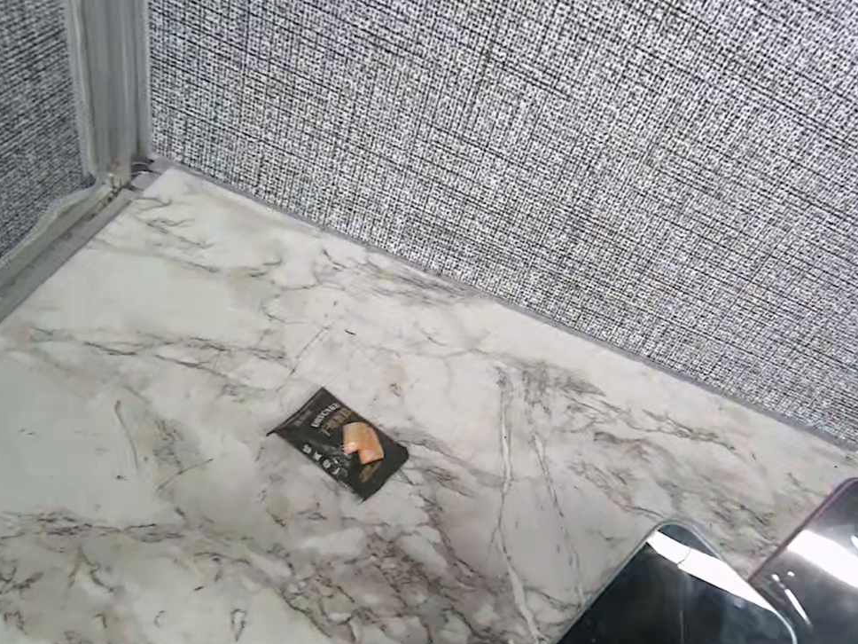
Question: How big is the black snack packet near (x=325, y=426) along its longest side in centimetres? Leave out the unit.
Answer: 7

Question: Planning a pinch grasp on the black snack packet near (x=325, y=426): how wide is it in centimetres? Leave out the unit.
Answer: 4

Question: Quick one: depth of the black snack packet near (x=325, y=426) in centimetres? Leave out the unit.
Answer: 39

